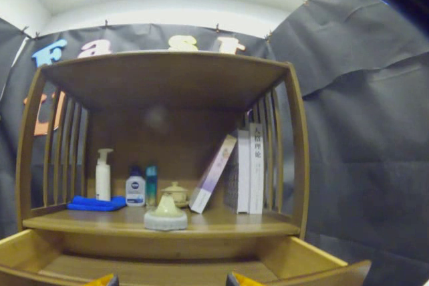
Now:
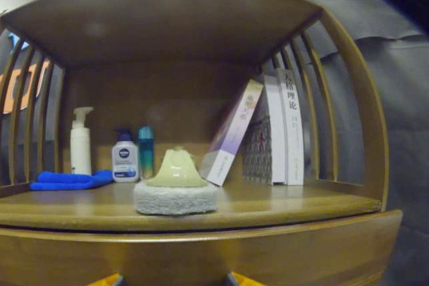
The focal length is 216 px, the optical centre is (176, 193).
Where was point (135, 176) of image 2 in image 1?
[142, 202]
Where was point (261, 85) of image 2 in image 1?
[235, 139]
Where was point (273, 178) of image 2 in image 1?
[238, 208]
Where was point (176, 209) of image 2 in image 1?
[163, 227]
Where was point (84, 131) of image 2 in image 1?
[106, 168]
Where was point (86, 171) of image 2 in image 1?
[107, 198]
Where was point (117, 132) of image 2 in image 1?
[130, 169]
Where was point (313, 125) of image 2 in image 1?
[270, 171]
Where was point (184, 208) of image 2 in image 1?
[168, 227]
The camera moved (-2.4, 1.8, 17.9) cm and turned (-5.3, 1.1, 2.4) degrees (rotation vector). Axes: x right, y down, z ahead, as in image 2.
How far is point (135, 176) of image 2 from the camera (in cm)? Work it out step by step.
Match in image 1: (142, 202)
Lens distortion: small
Corrected for the turn = (142, 202) rotated by (5.3, -1.1, -2.4) degrees = (138, 184)
Disparity in y = 184 - 176 = 8 px, too small to triangulate
Estimated depth ≈ 47.9 cm
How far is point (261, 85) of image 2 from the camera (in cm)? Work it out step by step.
Match in image 1: (235, 139)
Lens distortion: too large to triangulate
Estimated depth ≈ 32.9 cm
